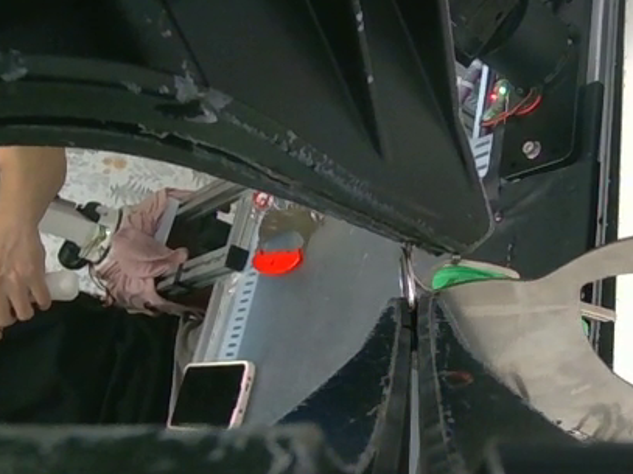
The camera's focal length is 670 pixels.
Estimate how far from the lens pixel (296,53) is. 0.128 m
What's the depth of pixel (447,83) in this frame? 0.145 m
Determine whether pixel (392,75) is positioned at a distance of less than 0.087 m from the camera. No
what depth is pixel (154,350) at 1.097 m
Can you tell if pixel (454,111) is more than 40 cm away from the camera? No
